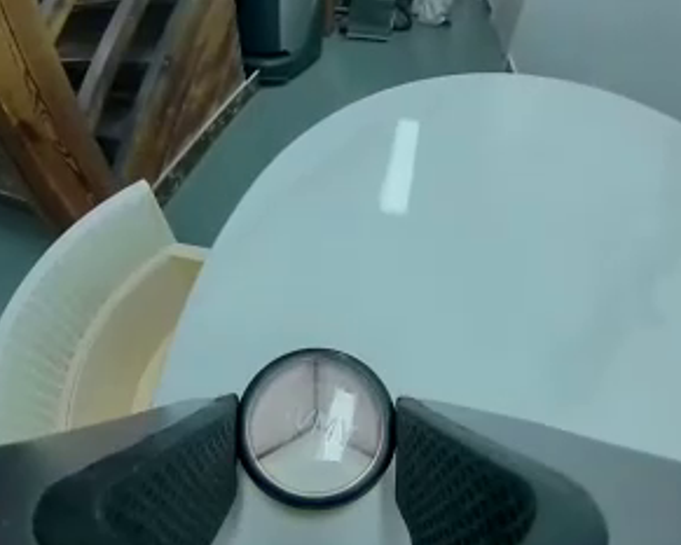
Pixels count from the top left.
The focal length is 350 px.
Operator: From where the camera stands, is the spot at pixel (422, 274) or the small round compact at (317, 431) closer?
Robot: The small round compact at (317, 431).
Operator: Looking at this photo, what's the depth of the spot at pixel (347, 323)?
Robot: 5.7 inches.
Operator: How much depth separates the spot at pixel (438, 136) from the spot at pixel (29, 17)?
Robot: 6.1 inches.
Operator: What is the true 3D distance from the small round compact at (317, 431) to the spot at pixel (29, 17)?
Robot: 28.9 inches.
Operator: How far from the camera would you say the spot at pixel (85, 10) is?
Robot: 37.5 inches.
Operator: is the camera less than 4 inches away from the spot at pixel (555, 197)
Robot: No.
Operator: What's the depth to the spot at pixel (562, 43)?
Robot: 42.6 inches.
